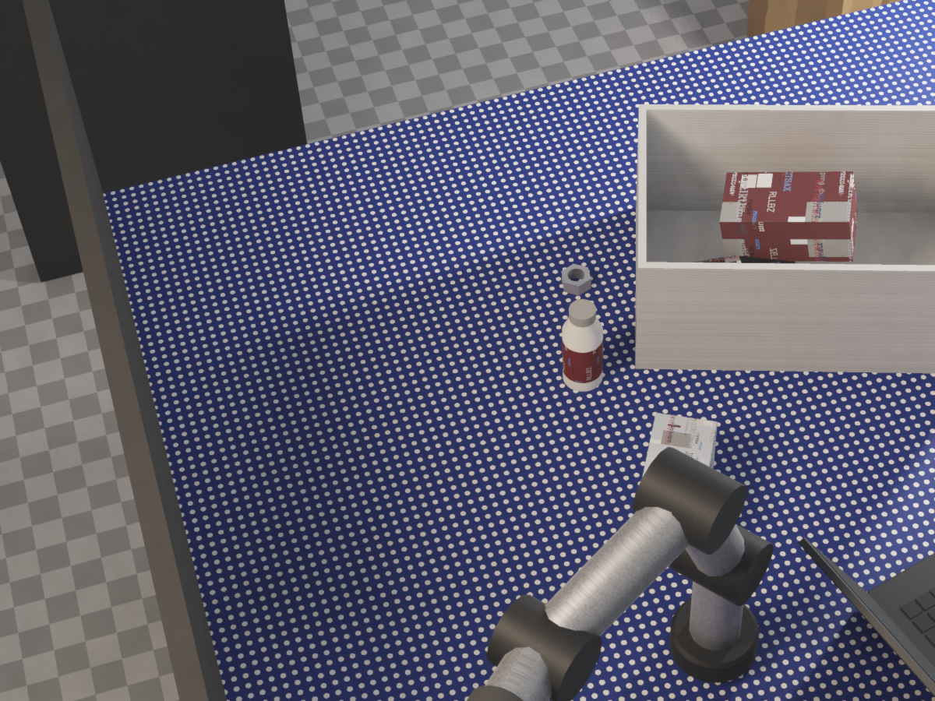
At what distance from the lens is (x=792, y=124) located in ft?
7.023

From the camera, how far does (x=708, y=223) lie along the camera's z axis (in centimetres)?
224.5

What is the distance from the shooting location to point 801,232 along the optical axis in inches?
80.99

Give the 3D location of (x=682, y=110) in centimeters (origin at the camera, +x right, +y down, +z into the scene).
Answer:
(25.0, -27.9, 213.6)

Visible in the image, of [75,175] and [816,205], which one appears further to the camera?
[816,205]

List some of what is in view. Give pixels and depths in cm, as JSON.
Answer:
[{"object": "nut", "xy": [576, 285], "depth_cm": 217.0}]

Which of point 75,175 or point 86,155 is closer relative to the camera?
point 75,175

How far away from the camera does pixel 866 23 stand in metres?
2.474

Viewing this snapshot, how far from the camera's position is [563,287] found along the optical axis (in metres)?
2.187

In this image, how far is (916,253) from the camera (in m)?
2.195

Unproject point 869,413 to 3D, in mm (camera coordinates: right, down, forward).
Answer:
(448, 70, 2047)

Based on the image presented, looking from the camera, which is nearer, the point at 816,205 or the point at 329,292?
the point at 816,205

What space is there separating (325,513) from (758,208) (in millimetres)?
593

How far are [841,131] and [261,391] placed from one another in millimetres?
739

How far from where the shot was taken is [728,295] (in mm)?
2001

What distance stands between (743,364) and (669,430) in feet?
0.616

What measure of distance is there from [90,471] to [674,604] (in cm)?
141.1

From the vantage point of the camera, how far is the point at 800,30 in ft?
8.110
